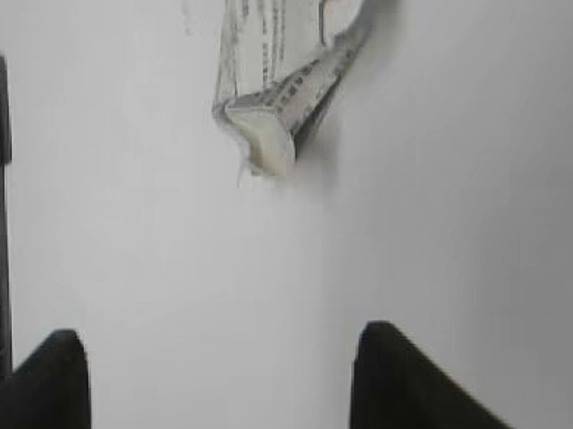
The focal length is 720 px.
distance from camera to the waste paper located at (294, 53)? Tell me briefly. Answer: 22.3 cm, roughly.
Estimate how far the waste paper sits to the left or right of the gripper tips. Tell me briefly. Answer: Looks like 2.4 cm to the right.
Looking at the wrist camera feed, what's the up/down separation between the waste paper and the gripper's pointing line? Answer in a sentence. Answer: Shift 3.1 cm up to line up.
